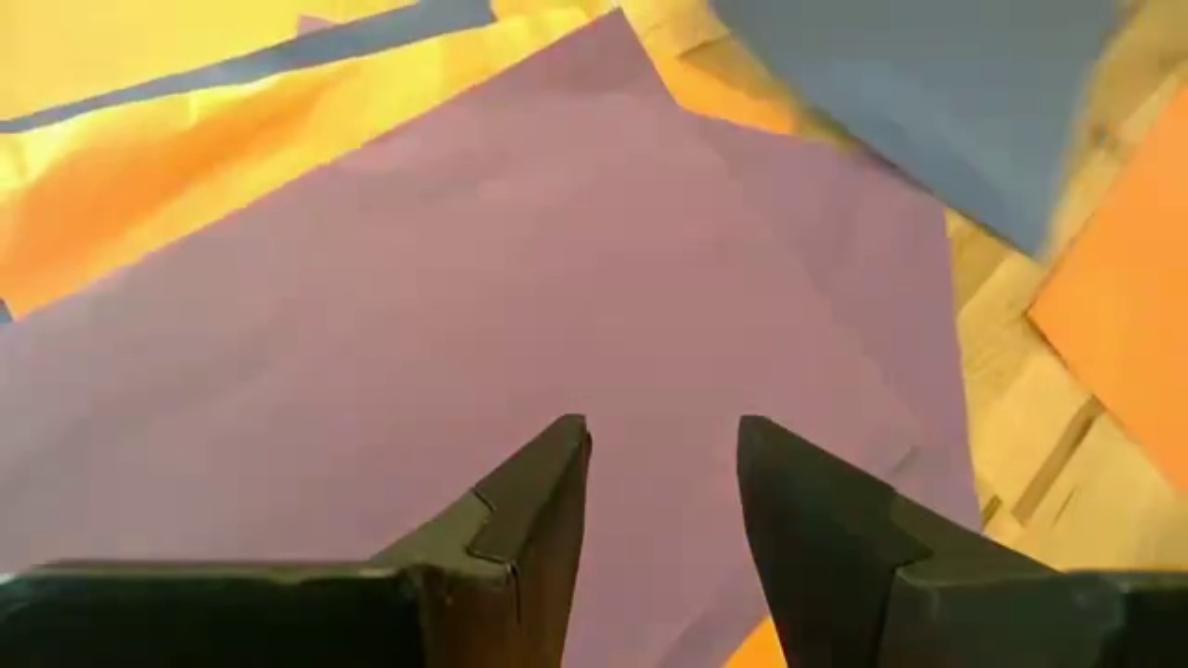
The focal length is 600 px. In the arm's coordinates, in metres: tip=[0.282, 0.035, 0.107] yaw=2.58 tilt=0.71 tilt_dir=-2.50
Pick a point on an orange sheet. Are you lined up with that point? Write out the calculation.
Orange sheet: at (1107, 308)
Spot straight below the gripper: (535, 486)
Gap right in the picture: about 0.309 m
Gap up in the picture: about 0.096 m
Picture right, in the arm's axes = (cos(yaw), sin(yaw)) = (cos(2.58), sin(2.58)) = (-0.846, 0.533)
Picture up, in the arm's axes = (-sin(yaw), cos(yaw)) = (-0.533, -0.846)
Move = gap right * picture right + gap up * picture up = 0.309 * (-0.846, 0.533) + 0.096 * (-0.533, -0.846) = (-0.313, 0.083) m
Target = tip + move = (0.282, 0.035) + (-0.313, 0.083) = (-0.031, 0.118) m
Length of the move = sqrt((-0.313)^2 + 0.083^2) = 0.324 m
Lined up (within 0.02 m)? 0.324 >= 0.02, so no
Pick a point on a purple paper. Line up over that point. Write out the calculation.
Purple paper: at (533, 268)
Spot straight below the gripper: (535, 486)
Gap right in the picture: about -0.004 m
Gap up in the picture: about 0.081 m
Picture right, in the arm's axes = (cos(yaw), sin(yaw)) = (cos(2.58), sin(2.58)) = (-0.846, 0.533)
Picture up, in the arm's axes = (-sin(yaw), cos(yaw)) = (-0.533, -0.846)
Move = gap right * picture right + gap up * picture up = -0.004 * (-0.846, 0.533) + 0.081 * (-0.533, -0.846) = (-0.040, -0.071) m
Target = tip + move = (0.282, 0.035) + (-0.040, -0.071) = (0.242, -0.036) m
Length of the move = sqrt((-0.040)^2 + (-0.071)^2) = 0.081 m
Lined up before the move (within 0.02 m)? 0.081 >= 0.02, so no
